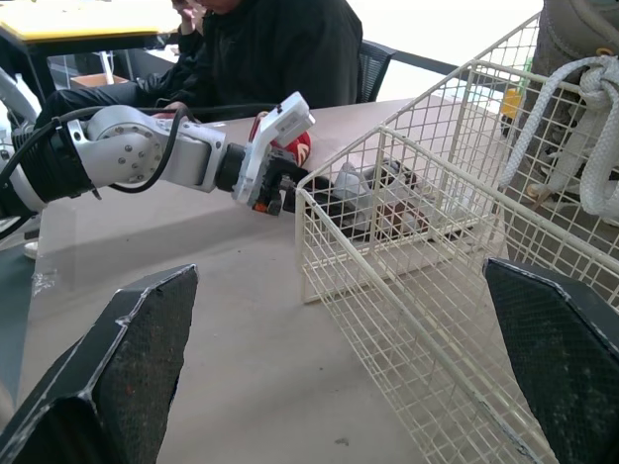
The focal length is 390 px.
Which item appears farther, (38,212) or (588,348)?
(38,212)

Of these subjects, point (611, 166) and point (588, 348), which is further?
point (611, 166)

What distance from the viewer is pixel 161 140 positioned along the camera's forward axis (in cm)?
33.8

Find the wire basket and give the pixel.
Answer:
[408, 292]

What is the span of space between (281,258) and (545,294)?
305 mm

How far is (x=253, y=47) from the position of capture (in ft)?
2.760

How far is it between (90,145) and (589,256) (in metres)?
0.340

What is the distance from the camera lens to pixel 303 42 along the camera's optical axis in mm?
791

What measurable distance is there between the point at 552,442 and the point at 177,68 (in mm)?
1109

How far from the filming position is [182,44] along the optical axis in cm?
101.5

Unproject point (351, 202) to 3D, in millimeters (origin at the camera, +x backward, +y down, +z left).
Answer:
(-371, -28, -40)

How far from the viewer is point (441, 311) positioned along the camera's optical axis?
12.77 inches

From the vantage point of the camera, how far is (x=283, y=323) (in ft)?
1.011

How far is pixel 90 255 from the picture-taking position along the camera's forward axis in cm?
36.3

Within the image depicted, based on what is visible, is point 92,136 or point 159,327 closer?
point 159,327

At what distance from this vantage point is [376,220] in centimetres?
34.0

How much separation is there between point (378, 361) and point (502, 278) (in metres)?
0.205

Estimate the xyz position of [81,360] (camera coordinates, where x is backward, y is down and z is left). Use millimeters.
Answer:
(-60, 20, 36)
